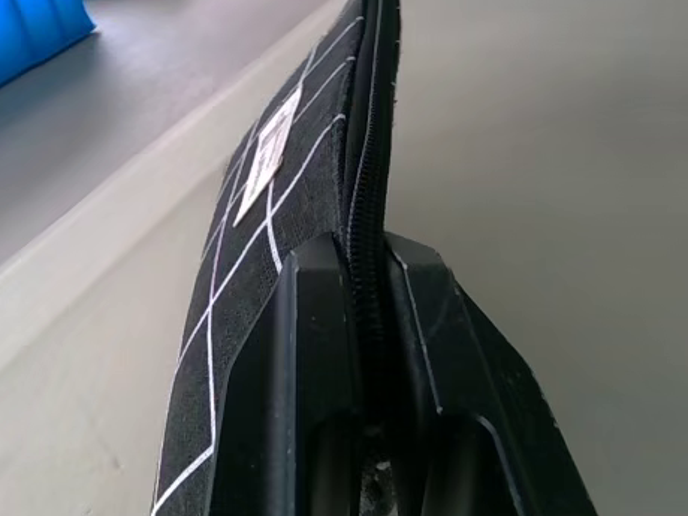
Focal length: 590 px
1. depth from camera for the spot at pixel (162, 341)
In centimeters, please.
The spot at pixel (162, 341) sits about 22.1 cm away.
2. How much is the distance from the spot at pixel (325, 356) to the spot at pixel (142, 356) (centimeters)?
My estimate is 17.2 cm.
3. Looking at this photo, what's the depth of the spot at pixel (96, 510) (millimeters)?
Depth: 174 mm.
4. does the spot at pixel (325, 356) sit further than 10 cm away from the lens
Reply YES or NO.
NO
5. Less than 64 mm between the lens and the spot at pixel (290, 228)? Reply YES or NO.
NO
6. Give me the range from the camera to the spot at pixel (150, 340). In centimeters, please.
I'd say 22.3 cm.
